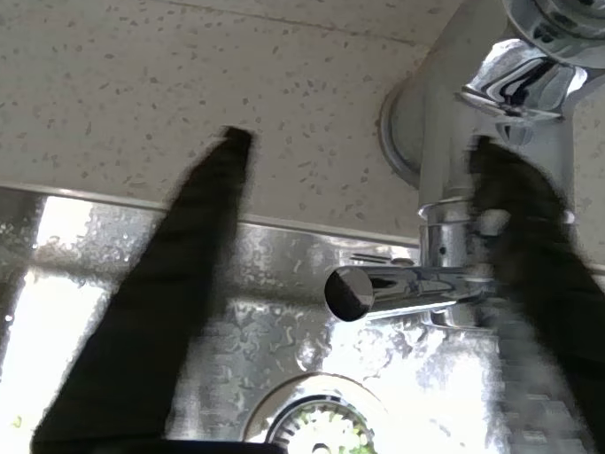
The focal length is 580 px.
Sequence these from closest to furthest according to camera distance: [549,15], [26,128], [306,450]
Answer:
[549,15] → [26,128] → [306,450]

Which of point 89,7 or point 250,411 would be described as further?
point 250,411

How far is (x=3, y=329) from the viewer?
41.4 cm

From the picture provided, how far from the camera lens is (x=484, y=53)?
15.3 centimetres

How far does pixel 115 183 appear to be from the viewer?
9.27 inches

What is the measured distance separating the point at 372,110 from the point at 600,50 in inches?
4.42

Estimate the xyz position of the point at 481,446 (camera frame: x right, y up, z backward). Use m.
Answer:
(0.134, -0.164, -0.439)

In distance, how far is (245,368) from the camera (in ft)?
1.424

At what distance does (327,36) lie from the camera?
24.8 cm

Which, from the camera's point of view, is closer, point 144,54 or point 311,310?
point 144,54

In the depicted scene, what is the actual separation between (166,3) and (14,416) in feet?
1.057

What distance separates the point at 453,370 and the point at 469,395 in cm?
2.2

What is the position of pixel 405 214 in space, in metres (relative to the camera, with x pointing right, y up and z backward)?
(0.043, 0.006, -0.245)

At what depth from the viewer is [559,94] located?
0.514 ft

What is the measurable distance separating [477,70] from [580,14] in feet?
0.096

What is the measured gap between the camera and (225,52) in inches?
9.60

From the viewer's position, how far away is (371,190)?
24.3cm
